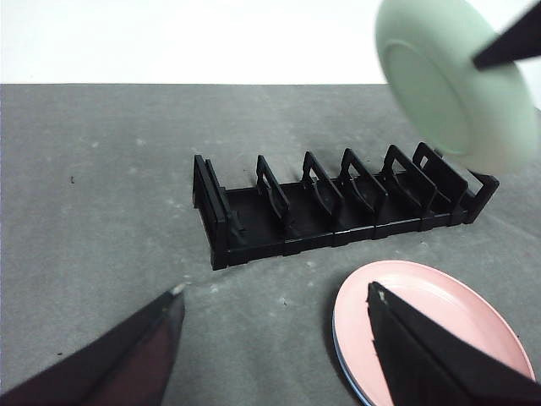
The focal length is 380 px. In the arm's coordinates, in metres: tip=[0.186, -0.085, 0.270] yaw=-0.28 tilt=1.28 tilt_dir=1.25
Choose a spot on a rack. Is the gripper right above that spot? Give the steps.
Rack: at (338, 204)
Where the gripper would land: below the image
Error right in the image ~ 0.098 m
Error up in the image ~ 0.285 m
Image right, in the arm's axes = (cos(yaw), sin(yaw)) = (cos(-0.28), sin(-0.28)) = (0.961, -0.276)
Image up, in the arm's axes = (-sin(yaw), cos(yaw)) = (0.276, 0.961)
Move = error right * image right + error up * image up = 0.098 * (0.961, -0.276) + 0.285 * (0.276, 0.961) = (0.173, 0.247) m
Goal = tip + move = (0.186, -0.085) + (0.173, 0.247) = (0.359, 0.162) m
Distance to move = sqrt(0.173**2 + 0.247**2) = 0.302 m
Lined up (within 0.02 m)? 0.302 >= 0.02, so no
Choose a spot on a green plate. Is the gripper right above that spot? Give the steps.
Green plate: at (452, 101)
Where the gripper would land: below the image
Error right in the image ~ 0.135 m
Error up in the image ~ 0.201 m
Image right, in the arm's axes = (cos(yaw), sin(yaw)) = (cos(-0.28), sin(-0.28)) = (0.961, -0.276)
Image up, in the arm's axes = (-sin(yaw), cos(yaw)) = (0.276, 0.961)
Move = error right * image right + error up * image up = 0.135 * (0.961, -0.276) + 0.201 * (0.276, 0.961) = (0.185, 0.156) m
Goal = tip + move = (0.186, -0.085) + (0.185, 0.156) = (0.371, 0.071) m
Distance to move = sqrt(0.185**2 + 0.156**2) = 0.242 m
Lined up (within 0.02 m)? 0.242 >= 0.02, so no
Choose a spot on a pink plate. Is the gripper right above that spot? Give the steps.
Pink plate: at (450, 309)
Where the gripper would land: below the image
Error right in the image ~ 0.236 m
Error up in the image ~ 0.199 m
Image right, in the arm's axes = (cos(yaw), sin(yaw)) = (cos(-0.28), sin(-0.28)) = (0.961, -0.276)
Image up, in the arm's axes = (-sin(yaw), cos(yaw)) = (0.276, 0.961)
Move = error right * image right + error up * image up = 0.236 * (0.961, -0.276) + 0.199 * (0.276, 0.961) = (0.282, 0.126) m
Goal = tip + move = (0.186, -0.085) + (0.282, 0.126) = (0.468, 0.041) m
Distance to move = sqrt(0.282**2 + 0.126**2) = 0.309 m
Lined up (within 0.02 m)? 0.309 >= 0.02, so no
